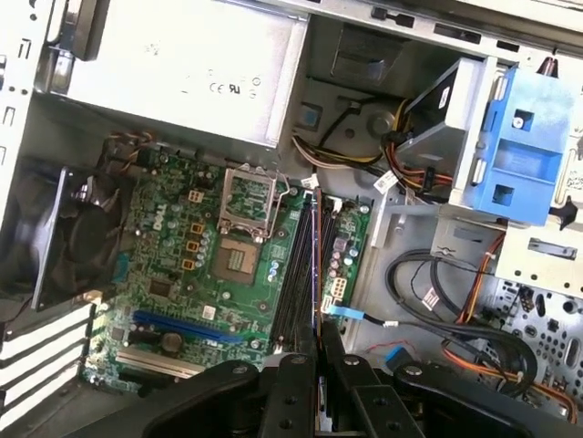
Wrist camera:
Comparing the point at x=383, y=99 with the point at x=519, y=239, the nearer to the camera is the point at x=519, y=239.
The camera is separated from the point at x=45, y=26 by 7.7 in.
The z-distance from the camera to the point at x=111, y=298 is 14.2 in.
